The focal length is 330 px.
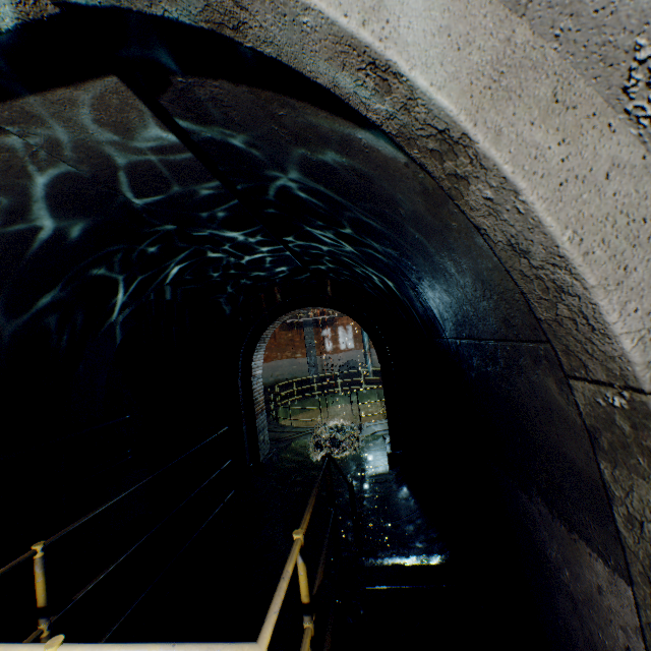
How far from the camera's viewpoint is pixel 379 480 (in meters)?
7.16

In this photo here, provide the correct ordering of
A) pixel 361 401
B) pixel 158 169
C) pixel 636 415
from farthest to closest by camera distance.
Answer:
pixel 361 401
pixel 158 169
pixel 636 415

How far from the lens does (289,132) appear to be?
190cm

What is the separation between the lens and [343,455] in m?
9.43

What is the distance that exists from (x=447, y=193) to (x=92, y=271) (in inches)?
152

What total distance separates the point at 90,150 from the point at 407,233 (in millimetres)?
2119

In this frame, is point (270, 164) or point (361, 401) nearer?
point (270, 164)

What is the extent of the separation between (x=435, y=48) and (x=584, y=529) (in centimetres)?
186

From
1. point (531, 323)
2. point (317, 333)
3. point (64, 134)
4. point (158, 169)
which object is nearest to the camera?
point (531, 323)

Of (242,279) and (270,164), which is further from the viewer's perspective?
(242,279)

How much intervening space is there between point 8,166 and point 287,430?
11131mm

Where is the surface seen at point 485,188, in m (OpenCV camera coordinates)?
(0.37, -0.31, 0.75)

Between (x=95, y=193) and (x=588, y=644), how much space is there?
4.27 m

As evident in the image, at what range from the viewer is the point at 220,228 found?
3641 mm

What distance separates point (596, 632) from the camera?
145cm

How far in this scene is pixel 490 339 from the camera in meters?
1.94

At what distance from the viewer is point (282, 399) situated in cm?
1941

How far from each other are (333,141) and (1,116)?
1.77 m

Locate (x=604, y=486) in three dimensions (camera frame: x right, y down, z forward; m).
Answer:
(0.72, 0.42, 0.84)

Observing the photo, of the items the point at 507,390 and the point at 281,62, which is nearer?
the point at 281,62

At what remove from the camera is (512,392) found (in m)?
1.87

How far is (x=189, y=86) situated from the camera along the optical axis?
1.75 m

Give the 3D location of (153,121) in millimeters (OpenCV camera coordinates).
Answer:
(-1006, -1190, 1899)
